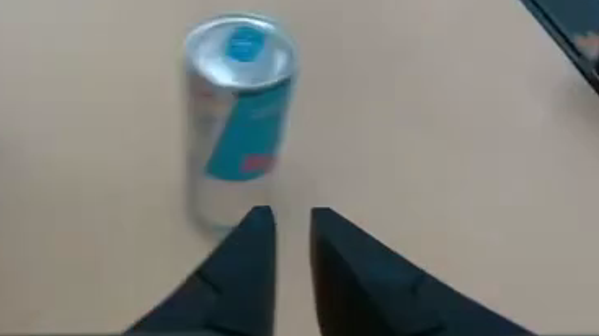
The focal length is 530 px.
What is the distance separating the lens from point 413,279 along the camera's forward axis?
0.249ft

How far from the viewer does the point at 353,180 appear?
0.393 meters

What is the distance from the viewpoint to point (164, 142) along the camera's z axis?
383 mm

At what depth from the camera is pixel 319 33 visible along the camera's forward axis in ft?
1.615

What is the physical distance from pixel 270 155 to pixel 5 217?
17.8cm

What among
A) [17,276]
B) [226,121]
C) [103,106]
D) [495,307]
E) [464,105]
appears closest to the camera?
[226,121]

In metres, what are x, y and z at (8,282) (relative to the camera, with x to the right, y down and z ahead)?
(-0.172, 0.068, 0.298)

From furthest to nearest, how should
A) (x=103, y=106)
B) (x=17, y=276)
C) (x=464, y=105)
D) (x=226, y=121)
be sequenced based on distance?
(x=464, y=105)
(x=103, y=106)
(x=17, y=276)
(x=226, y=121)

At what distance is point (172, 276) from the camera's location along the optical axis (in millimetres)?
321

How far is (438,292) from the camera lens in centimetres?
7.2

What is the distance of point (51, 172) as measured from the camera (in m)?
0.351

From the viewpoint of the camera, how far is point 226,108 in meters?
0.257

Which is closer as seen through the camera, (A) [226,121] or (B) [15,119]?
(A) [226,121]

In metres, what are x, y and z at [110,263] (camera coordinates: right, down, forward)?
(-0.117, 0.059, 0.318)

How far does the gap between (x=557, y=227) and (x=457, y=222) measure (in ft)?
0.241

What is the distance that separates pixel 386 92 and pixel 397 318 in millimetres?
406

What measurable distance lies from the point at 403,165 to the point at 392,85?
8.8 centimetres

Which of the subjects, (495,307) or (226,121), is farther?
(495,307)

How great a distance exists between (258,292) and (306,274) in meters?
0.274

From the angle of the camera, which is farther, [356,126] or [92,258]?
[356,126]

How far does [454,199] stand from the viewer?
398 mm

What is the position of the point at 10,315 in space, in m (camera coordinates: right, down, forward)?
(-0.164, 0.084, 0.287)

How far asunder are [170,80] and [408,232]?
0.720 ft
